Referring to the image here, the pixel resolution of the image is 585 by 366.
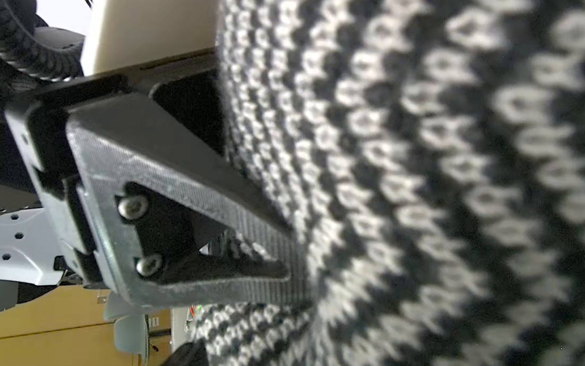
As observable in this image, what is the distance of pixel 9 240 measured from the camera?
1.221ft

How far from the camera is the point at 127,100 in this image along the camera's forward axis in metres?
0.12

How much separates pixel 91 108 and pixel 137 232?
3.6 cm

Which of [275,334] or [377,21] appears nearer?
[377,21]

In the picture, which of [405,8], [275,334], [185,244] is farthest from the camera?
[185,244]

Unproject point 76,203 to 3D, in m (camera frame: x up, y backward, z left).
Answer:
(-0.005, -0.132, 0.069)

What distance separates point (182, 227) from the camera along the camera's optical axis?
122 millimetres

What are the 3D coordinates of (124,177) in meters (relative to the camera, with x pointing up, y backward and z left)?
(0.002, -0.109, 0.045)

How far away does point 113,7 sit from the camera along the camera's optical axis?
0.12 meters

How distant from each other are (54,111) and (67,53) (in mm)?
35

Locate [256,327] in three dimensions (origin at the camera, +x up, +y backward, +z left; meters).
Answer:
(-0.039, -0.110, 0.009)

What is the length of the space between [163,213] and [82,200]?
32mm

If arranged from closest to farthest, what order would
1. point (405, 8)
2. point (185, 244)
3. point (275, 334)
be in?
point (405, 8) → point (275, 334) → point (185, 244)

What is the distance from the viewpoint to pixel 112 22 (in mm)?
123

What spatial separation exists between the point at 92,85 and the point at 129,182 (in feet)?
0.13

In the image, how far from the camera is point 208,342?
0.435ft

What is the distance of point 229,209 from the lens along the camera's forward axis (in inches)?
3.80

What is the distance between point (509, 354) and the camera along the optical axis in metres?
0.05

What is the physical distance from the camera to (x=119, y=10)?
121 millimetres

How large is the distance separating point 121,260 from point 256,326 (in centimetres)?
4.8

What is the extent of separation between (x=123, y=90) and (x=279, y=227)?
0.08 meters
